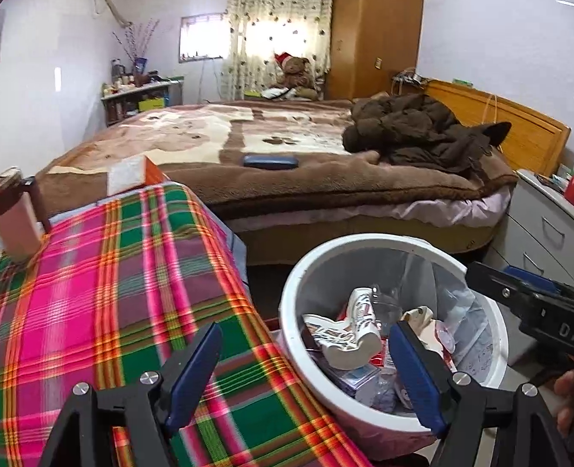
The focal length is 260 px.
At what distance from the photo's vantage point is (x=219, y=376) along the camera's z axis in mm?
170

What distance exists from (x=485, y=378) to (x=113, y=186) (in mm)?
615

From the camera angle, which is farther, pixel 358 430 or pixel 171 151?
pixel 171 151

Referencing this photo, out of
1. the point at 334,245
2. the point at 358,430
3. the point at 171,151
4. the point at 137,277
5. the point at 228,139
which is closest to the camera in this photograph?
the point at 358,430

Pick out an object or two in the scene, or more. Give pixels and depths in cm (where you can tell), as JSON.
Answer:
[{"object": "patterned paper cup", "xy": [353, 332], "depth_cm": 20.7}, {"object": "white trash bin", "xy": [295, 285], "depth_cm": 24.5}, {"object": "pink tumbler", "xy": [10, 217]}, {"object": "brown coat", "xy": [419, 136], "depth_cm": 73.9}, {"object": "plaid-covered table", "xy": [108, 294], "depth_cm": 22.3}]

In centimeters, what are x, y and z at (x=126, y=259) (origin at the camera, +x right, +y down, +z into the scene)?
(-19.2, 2.6, 26.9)

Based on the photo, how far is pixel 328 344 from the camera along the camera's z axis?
196 millimetres

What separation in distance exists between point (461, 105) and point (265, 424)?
1.699m

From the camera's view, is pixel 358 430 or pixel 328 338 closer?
pixel 358 430

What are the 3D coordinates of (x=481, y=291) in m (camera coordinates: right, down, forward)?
(0.121, 0.034, 0.128)

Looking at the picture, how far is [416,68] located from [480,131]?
4.512ft

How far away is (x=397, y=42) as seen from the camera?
1525 mm

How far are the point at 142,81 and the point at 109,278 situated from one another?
258.1 centimetres

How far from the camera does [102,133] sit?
1001mm

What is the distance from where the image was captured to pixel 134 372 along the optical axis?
0.162 m

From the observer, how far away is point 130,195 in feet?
1.222

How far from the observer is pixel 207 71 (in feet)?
7.166

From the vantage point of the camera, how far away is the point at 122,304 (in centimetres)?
21.4
